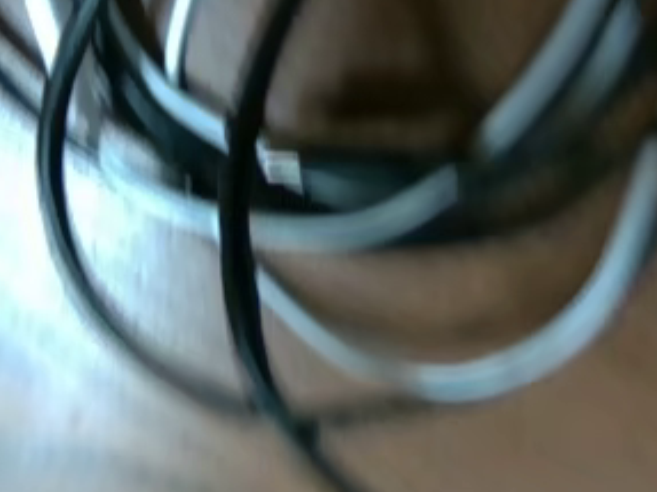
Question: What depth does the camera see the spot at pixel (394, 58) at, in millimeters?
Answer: 147 mm or so.

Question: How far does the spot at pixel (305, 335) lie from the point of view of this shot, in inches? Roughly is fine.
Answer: The depth is 7 in.

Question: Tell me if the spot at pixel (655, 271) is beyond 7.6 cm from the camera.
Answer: yep

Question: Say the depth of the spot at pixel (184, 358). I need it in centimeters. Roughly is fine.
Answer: About 18 cm.

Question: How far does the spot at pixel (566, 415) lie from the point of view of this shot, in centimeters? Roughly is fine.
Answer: It's 18 cm away.

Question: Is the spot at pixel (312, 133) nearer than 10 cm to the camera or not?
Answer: nope

